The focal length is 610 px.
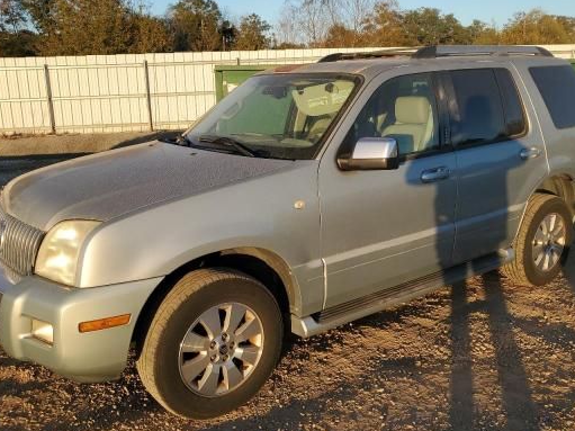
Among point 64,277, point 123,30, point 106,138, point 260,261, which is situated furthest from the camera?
point 123,30

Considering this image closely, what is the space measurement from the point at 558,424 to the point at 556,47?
902 inches

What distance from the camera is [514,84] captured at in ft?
15.8

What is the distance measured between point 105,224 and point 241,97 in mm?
1997

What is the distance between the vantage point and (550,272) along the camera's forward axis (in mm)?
5267

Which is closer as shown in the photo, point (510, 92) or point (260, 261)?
point (260, 261)

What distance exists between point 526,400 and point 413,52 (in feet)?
8.43

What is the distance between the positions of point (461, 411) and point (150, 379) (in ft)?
5.64

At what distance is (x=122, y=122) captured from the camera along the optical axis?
69.5 feet

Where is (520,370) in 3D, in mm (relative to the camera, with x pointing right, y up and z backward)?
(1474, -983, -3817)

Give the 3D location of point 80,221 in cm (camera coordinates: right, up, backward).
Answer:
(-101, -3, -297)

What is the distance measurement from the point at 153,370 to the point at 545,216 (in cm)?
354

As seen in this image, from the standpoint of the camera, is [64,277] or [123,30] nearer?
[64,277]

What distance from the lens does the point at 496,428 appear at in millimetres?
3190

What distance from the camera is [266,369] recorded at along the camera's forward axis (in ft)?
11.4

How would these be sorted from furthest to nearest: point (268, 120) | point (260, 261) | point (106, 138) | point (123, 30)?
1. point (123, 30)
2. point (106, 138)
3. point (268, 120)
4. point (260, 261)

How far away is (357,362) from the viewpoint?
3955 millimetres

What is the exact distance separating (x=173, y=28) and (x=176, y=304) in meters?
34.3

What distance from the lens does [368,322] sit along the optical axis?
4.57 metres

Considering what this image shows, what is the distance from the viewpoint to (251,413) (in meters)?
3.40

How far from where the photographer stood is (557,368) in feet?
12.6

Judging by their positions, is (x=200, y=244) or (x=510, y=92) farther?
(x=510, y=92)

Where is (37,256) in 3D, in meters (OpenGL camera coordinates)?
(-1.26, -0.20, -3.07)
